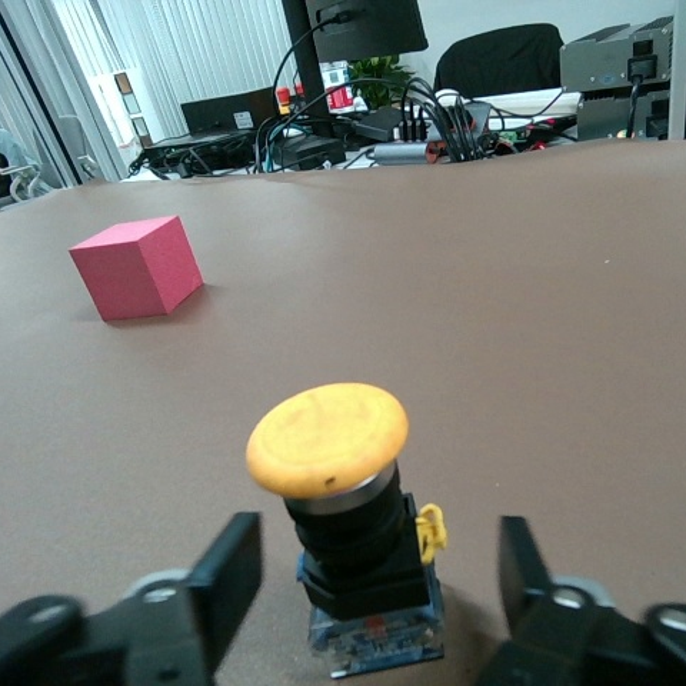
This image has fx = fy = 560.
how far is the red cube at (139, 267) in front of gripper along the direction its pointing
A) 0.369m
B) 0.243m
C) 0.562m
B
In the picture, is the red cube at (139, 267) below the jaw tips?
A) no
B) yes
A
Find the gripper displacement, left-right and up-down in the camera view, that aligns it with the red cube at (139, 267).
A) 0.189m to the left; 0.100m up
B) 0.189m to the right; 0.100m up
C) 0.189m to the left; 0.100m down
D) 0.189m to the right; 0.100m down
A
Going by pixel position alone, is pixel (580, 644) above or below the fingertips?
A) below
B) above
A
